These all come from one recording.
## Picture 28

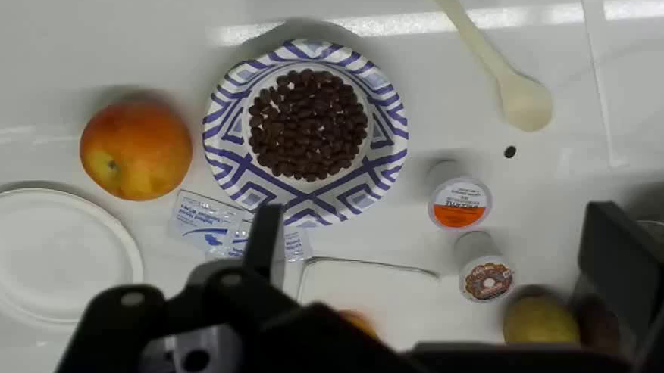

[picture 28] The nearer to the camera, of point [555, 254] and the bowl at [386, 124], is the bowl at [386, 124].
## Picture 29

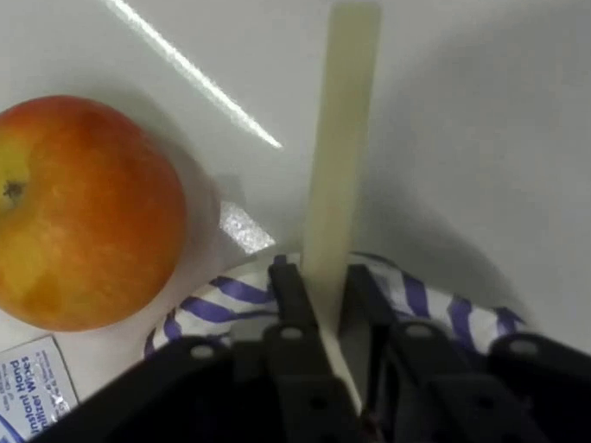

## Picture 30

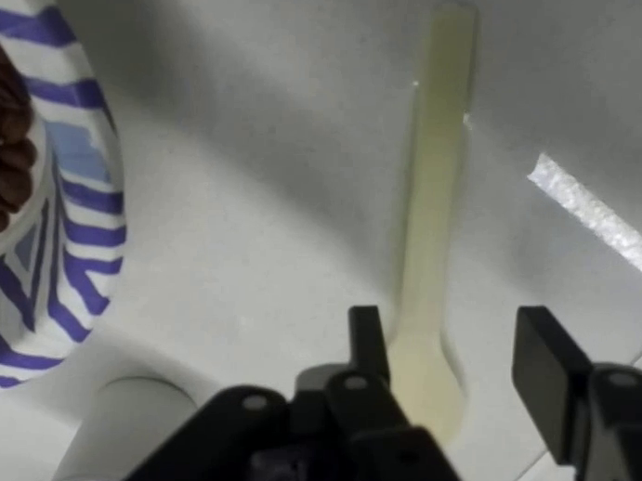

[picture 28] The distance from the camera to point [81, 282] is 504 millimeters.
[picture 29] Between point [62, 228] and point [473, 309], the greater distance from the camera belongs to point [473, 309].
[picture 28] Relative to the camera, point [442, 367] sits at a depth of 92 millimeters.
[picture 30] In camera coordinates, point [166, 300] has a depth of 200 millimeters.
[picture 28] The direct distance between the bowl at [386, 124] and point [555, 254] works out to 226 millimeters.
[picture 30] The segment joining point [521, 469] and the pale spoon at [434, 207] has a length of 123 millimeters.
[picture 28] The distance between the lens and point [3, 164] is 445 millimeters.
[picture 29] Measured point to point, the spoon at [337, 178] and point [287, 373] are 61 millimeters apart.
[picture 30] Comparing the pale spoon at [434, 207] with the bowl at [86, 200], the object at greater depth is the pale spoon.
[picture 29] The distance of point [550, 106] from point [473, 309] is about 72 millimeters.
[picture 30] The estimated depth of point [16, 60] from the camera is 120 millimeters.
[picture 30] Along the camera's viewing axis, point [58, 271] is 153 millimeters out.
